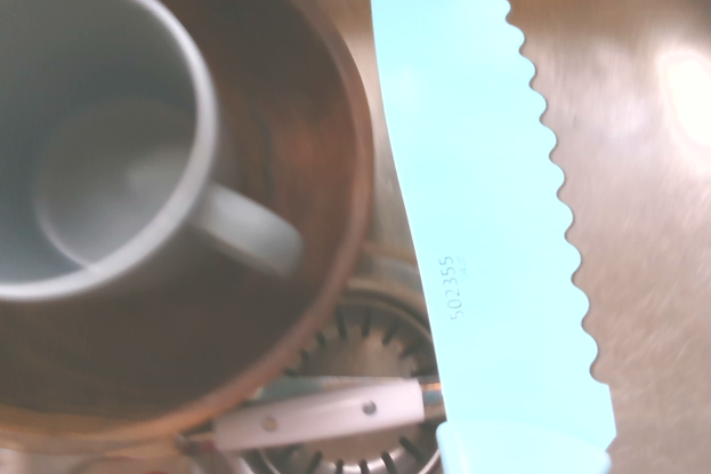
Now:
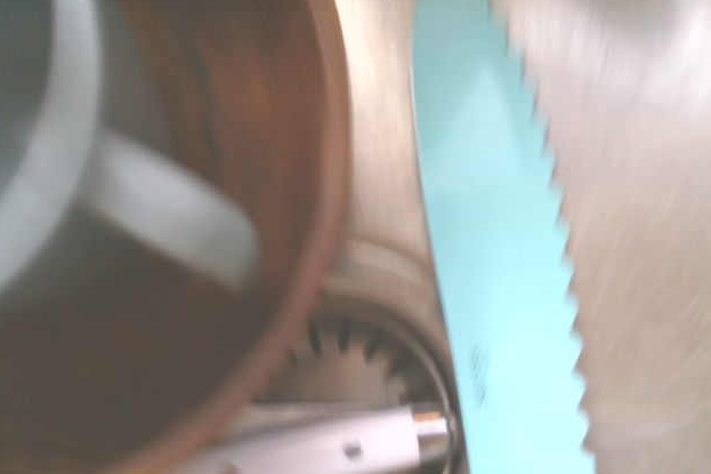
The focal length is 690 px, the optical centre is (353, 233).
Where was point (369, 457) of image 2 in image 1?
[382, 413]
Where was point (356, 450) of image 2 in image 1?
[372, 409]
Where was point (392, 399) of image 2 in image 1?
[404, 374]
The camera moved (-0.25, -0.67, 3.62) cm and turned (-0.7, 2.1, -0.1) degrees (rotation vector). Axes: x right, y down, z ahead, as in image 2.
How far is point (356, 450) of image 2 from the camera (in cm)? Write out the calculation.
Same point in image 1: (372, 409)
Lens distortion: small
Without the rotation = (372, 409) rotated by (0.7, -2.1, 0.1) degrees = (346, 400)
Shift in y = 400 − 450 = -50 px
Pixels from centre = 400 − 233 = 167 px
Depth = (focal length × move down − pixels from centre × move ahead) ÷ shift = (690 × (-0.67) − 167 × 3.62) ÷ (-50) = (-462.3 − 604.54) ÷ (-50) = -1066.84 ÷ (-50) = 21.3 cm
